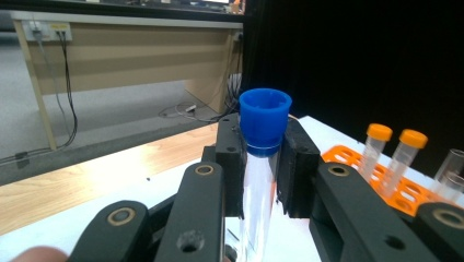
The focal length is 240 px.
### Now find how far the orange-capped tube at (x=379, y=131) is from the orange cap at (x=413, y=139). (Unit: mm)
34

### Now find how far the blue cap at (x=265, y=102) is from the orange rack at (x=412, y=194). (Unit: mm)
301

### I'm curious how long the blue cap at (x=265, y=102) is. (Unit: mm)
27

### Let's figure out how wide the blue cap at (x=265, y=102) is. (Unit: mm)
18

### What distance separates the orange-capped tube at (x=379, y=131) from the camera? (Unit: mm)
251

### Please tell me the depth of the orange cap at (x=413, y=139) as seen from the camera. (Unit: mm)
247

